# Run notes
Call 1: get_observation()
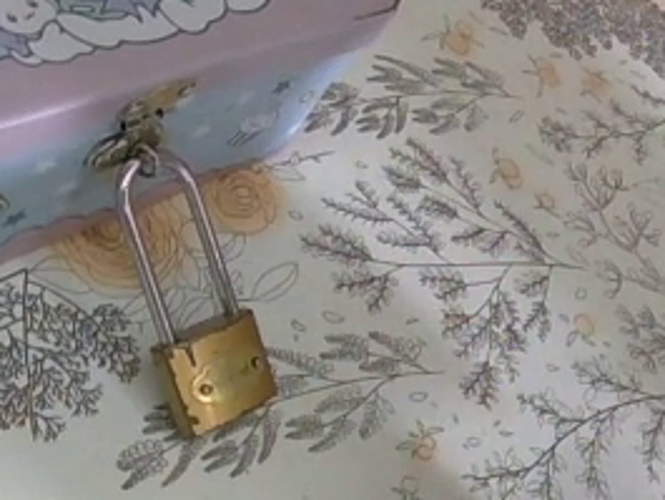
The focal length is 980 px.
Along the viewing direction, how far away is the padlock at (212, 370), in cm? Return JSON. {"answer_cm": 26.3}
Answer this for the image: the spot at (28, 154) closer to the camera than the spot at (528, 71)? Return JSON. {"answer": true}
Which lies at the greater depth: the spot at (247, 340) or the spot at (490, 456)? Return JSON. {"answer": "spot at (490, 456)"}
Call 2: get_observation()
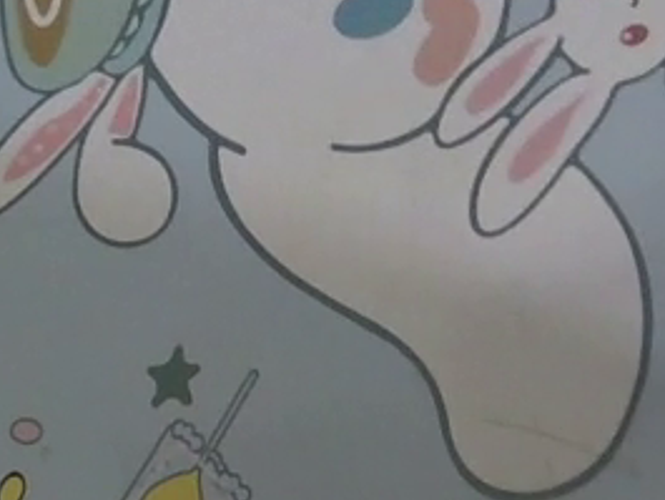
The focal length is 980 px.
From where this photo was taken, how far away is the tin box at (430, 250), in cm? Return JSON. {"answer_cm": 9.2}
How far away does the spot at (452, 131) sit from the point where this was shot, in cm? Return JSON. {"answer_cm": 9.4}
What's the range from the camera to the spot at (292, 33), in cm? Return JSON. {"answer_cm": 10.3}
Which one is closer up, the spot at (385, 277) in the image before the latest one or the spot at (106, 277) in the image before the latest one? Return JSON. {"answer": "spot at (106, 277) in the image before the latest one"}
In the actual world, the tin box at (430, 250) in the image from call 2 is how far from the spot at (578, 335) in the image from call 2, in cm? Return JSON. {"answer_cm": 1.6}
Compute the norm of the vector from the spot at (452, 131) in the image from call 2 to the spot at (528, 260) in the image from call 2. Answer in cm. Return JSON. {"answer_cm": 1.5}
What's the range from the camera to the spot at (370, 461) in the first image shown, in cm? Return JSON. {"answer_cm": 29.1}
